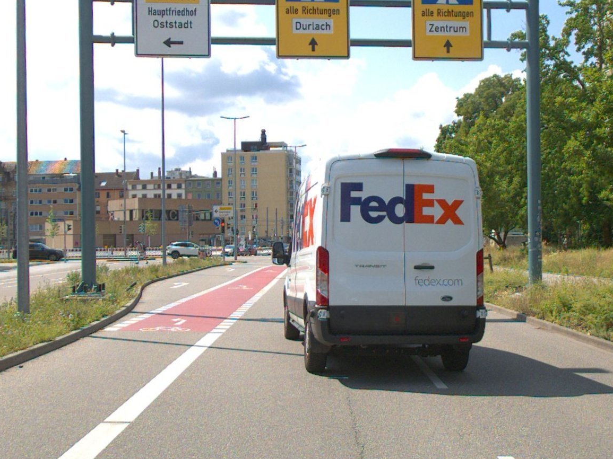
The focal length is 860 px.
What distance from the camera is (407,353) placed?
33.8 feet

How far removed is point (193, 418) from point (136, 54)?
13946 millimetres

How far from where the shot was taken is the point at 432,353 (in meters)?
10.3

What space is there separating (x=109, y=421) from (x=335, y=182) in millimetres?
3492

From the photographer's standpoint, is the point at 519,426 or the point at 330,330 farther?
the point at 330,330

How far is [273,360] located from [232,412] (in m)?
3.53

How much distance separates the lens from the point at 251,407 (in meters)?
8.07

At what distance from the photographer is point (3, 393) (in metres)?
8.67

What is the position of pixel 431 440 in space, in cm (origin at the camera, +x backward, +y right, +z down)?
(-672, 99, 159)

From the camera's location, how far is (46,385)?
923cm

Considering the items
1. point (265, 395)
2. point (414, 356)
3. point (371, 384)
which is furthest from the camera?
point (414, 356)

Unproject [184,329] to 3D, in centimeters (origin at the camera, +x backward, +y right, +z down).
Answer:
(-1557, -221, 172)

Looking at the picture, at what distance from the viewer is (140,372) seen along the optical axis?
10213 millimetres

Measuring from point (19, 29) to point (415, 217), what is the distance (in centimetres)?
883

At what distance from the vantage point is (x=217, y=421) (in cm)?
748

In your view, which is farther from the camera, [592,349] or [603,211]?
[603,211]

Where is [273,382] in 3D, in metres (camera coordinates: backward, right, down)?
(-9.62, -0.37, 1.64)

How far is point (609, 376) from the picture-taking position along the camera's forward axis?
1002 cm

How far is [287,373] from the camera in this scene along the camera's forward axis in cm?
1029

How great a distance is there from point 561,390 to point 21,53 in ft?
34.5

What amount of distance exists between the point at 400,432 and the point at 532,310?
11490mm

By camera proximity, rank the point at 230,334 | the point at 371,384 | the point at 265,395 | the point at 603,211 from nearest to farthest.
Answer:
the point at 265,395 < the point at 371,384 < the point at 230,334 < the point at 603,211

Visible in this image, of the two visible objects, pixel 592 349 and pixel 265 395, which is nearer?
pixel 265 395
